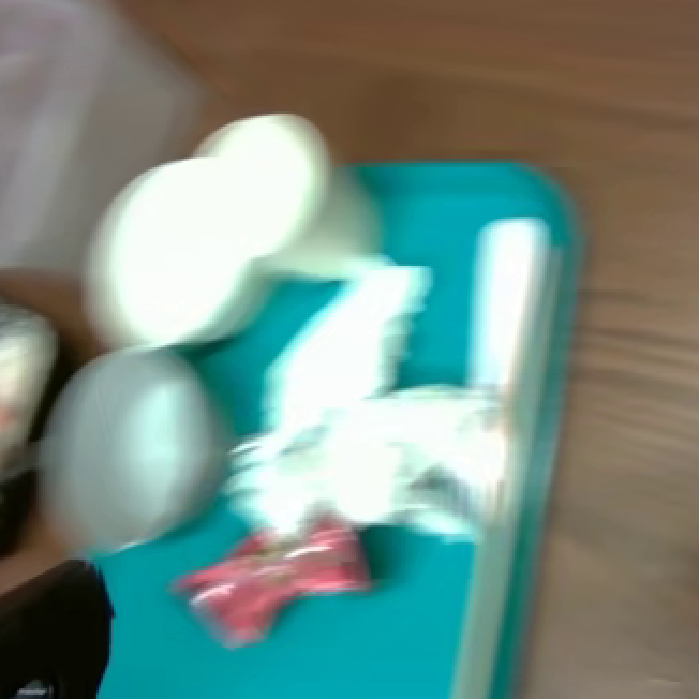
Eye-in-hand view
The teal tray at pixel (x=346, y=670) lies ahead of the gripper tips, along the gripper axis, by 0.195 m.
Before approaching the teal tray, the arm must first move 0.048 m left and 0.244 m down.
